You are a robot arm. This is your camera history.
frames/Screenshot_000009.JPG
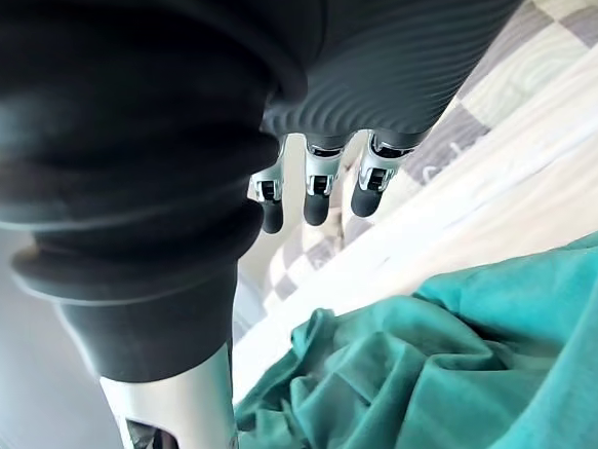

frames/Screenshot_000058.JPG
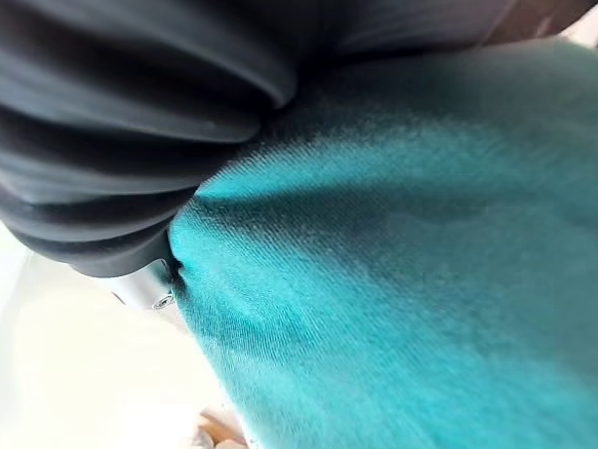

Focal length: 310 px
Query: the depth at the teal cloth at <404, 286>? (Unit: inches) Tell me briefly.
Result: It's 2.4 inches away.
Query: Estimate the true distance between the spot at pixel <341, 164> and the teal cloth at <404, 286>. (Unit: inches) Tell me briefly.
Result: I'd say 1.1 inches.
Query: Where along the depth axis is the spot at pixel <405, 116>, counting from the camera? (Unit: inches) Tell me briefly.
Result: I'd say 2.5 inches.
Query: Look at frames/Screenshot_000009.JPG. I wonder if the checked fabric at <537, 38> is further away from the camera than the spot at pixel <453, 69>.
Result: Yes.
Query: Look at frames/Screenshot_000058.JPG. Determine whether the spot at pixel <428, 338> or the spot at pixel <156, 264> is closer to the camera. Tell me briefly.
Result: the spot at pixel <428, 338>
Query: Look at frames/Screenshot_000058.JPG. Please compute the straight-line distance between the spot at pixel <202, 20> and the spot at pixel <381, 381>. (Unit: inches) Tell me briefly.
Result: ~2.9 inches
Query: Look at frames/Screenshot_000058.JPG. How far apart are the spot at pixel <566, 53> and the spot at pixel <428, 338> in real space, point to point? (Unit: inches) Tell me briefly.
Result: Around 2.5 inches, point to point.
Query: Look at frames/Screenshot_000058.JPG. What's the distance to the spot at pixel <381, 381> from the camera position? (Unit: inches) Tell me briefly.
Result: About 2.7 inches from the camera.
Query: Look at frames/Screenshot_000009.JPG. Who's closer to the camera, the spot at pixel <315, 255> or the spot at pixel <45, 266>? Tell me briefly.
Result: The spot at pixel <45, 266> is nearer the lens.
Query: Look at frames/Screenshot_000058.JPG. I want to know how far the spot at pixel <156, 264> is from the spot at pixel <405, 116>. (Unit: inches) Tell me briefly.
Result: Somewhere around 3.1 inches.
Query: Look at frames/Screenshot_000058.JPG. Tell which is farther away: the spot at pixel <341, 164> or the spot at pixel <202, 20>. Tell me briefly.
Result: It would be the spot at pixel <341, 164>.
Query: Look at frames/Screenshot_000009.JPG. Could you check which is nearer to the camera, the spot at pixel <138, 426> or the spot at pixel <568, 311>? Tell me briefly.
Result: The spot at pixel <138, 426>, by the look of it.
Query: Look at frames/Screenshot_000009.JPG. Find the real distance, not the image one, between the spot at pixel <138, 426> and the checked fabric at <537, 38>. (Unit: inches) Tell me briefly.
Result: Best guess: 21.0 inches.
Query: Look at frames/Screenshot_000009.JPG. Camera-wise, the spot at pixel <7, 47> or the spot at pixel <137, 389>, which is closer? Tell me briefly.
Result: The spot at pixel <7, 47>, by the look of it.
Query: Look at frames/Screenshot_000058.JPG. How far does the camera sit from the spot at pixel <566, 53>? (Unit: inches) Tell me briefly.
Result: Its depth is about 2.6 inches.
